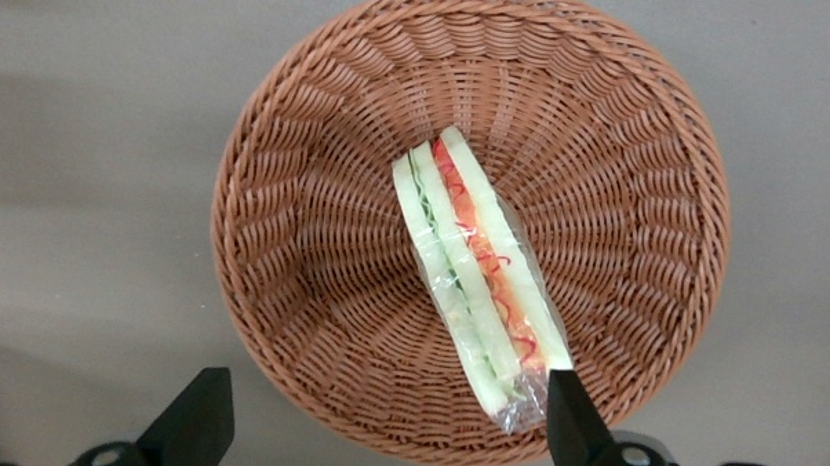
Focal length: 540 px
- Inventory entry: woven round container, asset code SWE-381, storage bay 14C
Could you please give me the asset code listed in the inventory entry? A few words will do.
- Asset code SWE-381
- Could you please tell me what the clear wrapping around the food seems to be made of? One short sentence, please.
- The clear wrapping seems to be made of thin plastic.
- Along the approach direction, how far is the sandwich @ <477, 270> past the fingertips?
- 10.6cm
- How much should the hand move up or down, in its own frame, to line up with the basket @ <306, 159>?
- 5.2cm up
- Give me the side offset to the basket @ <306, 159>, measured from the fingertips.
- 6.6cm left
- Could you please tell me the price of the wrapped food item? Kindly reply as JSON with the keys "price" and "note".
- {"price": null, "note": "The price can't be told from the photo."}
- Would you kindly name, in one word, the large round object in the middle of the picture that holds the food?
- Basket
